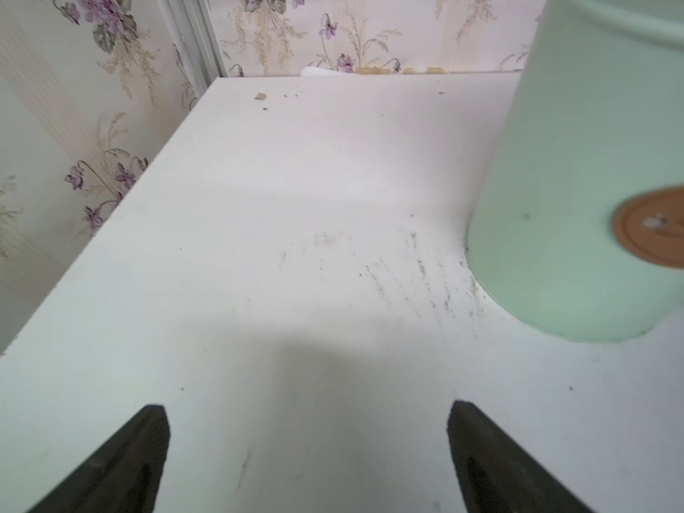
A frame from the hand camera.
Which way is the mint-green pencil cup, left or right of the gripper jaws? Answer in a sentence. Compared with the jaws, the mint-green pencil cup is off to the right.
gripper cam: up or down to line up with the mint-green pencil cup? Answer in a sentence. In the wrist camera frame, the gripper points at the mint-green pencil cup by going up.
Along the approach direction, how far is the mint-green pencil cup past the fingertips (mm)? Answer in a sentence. Ignoring sideways offset, the mint-green pencil cup is ahead of the fingertips along the approach axis by 37 millimeters.
